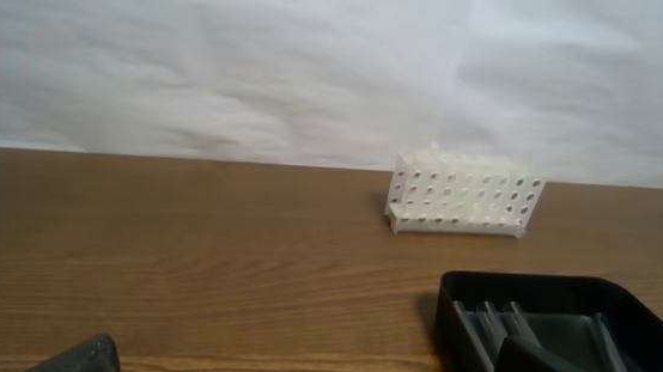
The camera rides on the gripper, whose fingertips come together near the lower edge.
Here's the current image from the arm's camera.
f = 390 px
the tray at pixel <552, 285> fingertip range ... 0.355 m
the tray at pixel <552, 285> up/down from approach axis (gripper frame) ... down by 0.144 m
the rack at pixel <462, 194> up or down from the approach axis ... down
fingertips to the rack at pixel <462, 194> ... 0.431 m
